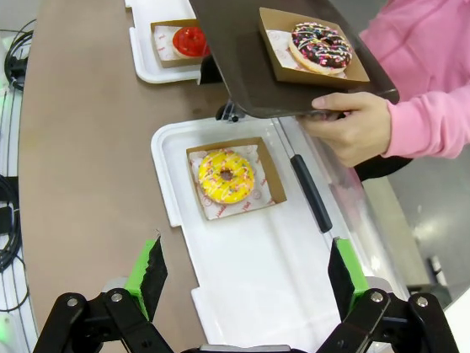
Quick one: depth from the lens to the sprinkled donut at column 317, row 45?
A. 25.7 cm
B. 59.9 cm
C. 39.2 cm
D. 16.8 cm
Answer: C
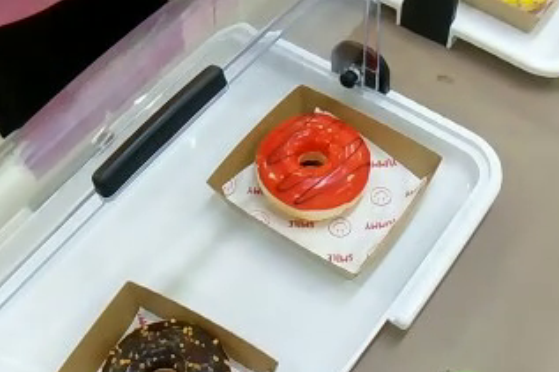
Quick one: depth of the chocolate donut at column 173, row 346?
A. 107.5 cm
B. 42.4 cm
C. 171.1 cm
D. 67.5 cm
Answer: B
